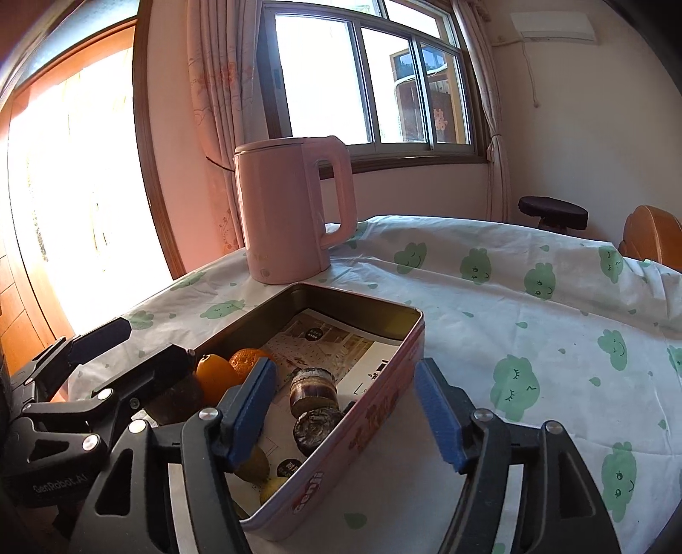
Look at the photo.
1. 20 cm: is the spot at [411, 295] farther than that from the camera?
yep
2. Report the point-to-point distance between the spot at [156, 238] and the spot at [397, 314]. Use centimeters.
105.8 cm
3. How much distance separates the camera from the spot at [417, 236] in centimeters?
37.3 cm
4. What's the camera's distance to the spot at [156, 238] in centimeters?
85.5 cm
5. How far does the spot at [411, 295] sit from the spot at [417, 236] in centimeters?
11.2 cm
